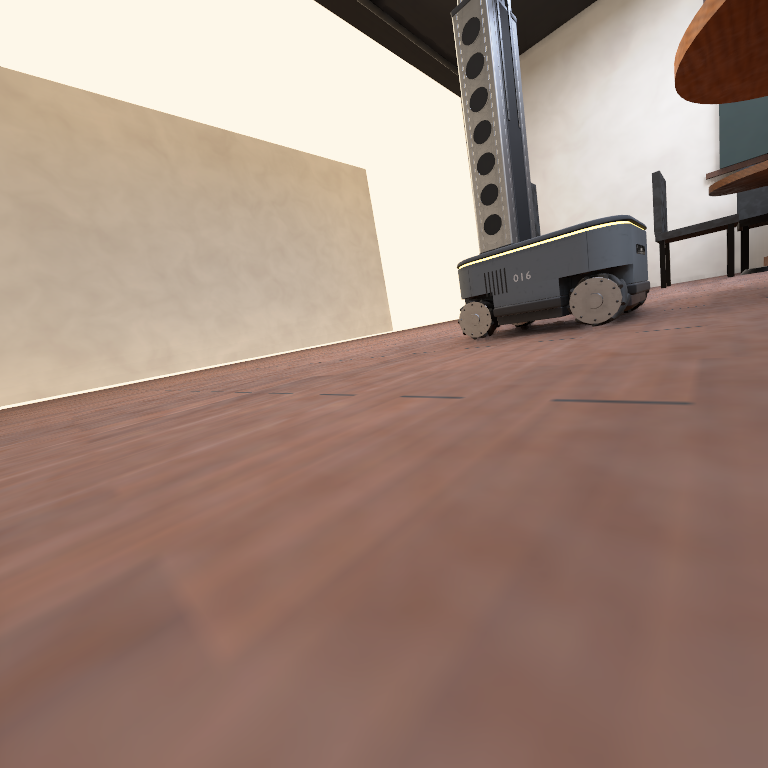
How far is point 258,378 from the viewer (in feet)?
3.553

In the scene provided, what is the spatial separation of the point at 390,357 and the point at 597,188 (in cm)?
469.0

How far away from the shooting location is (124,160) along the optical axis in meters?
3.948

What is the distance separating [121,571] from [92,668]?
5.7 cm

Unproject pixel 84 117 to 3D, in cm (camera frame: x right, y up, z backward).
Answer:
(-333.7, 296.9, -370.1)

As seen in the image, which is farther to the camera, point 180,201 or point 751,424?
point 180,201

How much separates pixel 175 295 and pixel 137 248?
63.7 cm

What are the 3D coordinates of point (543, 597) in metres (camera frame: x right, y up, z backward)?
(0.048, -0.065, -0.101)

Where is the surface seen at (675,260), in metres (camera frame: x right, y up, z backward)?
(3.311, 1.403, -3.773)

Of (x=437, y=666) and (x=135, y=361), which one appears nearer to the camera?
(x=437, y=666)

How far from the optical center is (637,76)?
3.631 m

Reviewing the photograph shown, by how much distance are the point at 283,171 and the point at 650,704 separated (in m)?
6.606

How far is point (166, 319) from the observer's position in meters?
4.236

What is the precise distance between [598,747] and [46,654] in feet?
0.542

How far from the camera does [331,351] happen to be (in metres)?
2.164

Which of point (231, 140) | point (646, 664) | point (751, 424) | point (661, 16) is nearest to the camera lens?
point (646, 664)

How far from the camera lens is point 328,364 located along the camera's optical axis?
1.139 meters

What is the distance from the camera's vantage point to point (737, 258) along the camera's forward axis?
3448mm

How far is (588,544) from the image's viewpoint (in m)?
0.118

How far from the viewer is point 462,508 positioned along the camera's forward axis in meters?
0.154

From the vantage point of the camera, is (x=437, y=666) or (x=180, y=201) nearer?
(x=437, y=666)

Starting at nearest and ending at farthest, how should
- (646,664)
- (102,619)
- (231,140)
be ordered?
(646,664), (102,619), (231,140)

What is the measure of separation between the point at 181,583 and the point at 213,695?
0.061 meters
